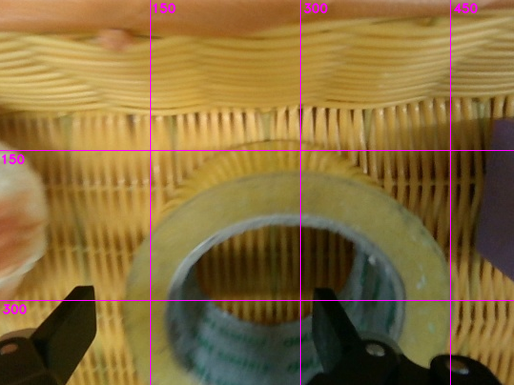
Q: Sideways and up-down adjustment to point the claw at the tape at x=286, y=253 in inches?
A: Right: 1.5 inches / up: 0.8 inches.
